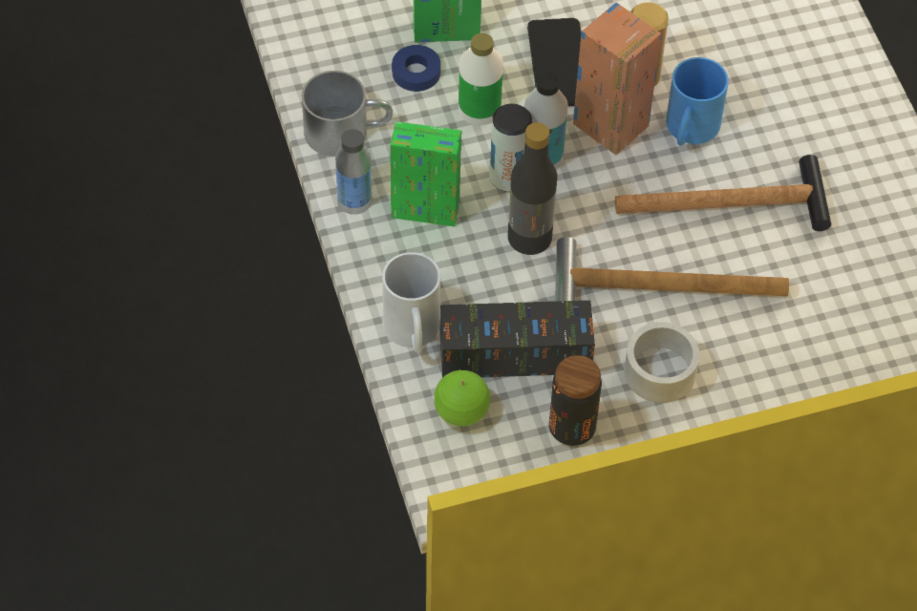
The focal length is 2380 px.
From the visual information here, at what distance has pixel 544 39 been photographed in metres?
3.38

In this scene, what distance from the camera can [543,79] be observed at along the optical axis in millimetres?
3137

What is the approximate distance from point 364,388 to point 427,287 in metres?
1.01

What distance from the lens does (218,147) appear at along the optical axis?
14.336 feet

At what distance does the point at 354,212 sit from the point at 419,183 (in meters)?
0.12

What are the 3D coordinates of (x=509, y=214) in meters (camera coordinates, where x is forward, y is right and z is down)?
(3.147, 0.068, -0.121)

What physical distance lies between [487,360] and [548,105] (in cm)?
36.2

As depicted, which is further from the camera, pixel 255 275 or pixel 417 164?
pixel 255 275

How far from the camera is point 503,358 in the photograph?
3.04 meters

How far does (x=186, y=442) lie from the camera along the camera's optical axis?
4.03 metres

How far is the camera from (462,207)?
3224mm

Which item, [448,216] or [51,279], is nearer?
[448,216]

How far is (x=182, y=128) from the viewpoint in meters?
4.39

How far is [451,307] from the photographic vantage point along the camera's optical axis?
3.05m

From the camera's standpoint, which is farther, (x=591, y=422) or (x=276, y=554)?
(x=276, y=554)

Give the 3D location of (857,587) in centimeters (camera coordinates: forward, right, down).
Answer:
(327.0, 54.8, 38.8)

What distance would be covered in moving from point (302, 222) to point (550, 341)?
4.371ft
